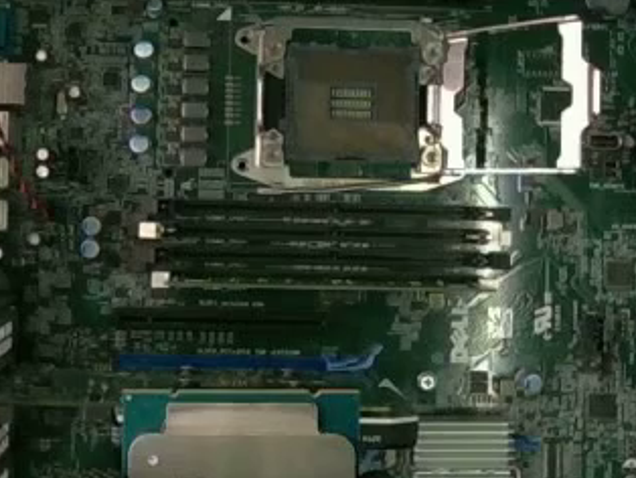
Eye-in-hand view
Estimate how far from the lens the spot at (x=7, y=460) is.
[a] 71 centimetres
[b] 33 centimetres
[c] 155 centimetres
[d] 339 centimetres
b
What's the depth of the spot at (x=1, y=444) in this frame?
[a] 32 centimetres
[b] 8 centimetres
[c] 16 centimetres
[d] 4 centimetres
a
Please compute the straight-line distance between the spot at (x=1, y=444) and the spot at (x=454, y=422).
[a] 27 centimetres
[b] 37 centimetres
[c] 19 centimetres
c
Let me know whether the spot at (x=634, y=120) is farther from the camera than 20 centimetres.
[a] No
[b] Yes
b
